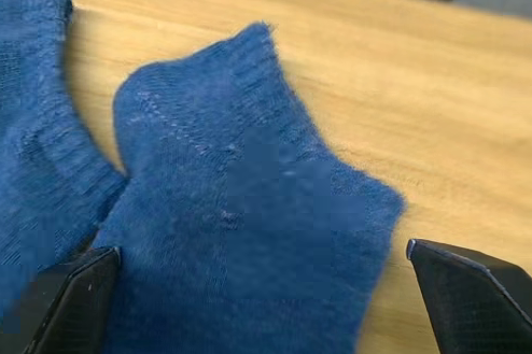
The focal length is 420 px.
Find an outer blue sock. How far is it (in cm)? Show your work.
Position in the image: (252, 237)
Endpoints: (96, 240), (380, 268)
Apparent size = √((380 − 96)² + (268 − 240)²) = 285 px
True size ≈ 7.4 cm
Distance from the camera = focal length × true size ÷ apparent size = 420 × 7.4 ÷ 285 = 10.9 cm
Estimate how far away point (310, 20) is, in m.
0.15
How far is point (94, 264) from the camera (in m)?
0.08
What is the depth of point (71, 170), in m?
0.11
